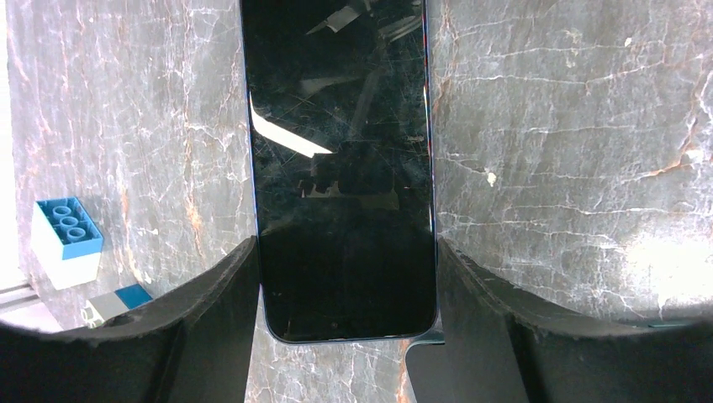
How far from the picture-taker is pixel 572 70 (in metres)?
0.119

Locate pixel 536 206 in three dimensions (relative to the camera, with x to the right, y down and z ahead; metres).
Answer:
(0.063, 0.001, 0.131)

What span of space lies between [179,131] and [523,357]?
0.247 m

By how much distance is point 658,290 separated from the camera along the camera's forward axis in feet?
0.375

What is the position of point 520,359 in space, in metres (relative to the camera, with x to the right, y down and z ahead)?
(0.030, 0.030, 0.068)

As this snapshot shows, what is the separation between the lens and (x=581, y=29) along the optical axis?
0.116 meters

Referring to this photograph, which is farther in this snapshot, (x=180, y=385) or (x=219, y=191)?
(x=219, y=191)

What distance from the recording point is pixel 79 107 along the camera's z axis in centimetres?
32.6

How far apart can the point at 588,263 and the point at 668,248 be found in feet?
0.073

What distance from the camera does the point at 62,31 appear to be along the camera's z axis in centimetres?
32.1

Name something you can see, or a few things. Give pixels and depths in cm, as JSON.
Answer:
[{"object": "grey marbled tabletop", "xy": [555, 151], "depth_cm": 12.5}, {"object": "phone", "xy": [340, 168], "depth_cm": 13.6}]

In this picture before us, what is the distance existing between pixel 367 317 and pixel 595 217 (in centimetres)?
8.9

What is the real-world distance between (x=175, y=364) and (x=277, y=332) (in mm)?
81

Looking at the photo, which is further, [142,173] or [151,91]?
[142,173]

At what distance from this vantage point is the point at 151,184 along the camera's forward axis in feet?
0.903

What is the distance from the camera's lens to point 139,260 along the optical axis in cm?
30.4

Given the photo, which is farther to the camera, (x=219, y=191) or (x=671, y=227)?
(x=219, y=191)

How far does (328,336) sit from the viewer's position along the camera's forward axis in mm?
143
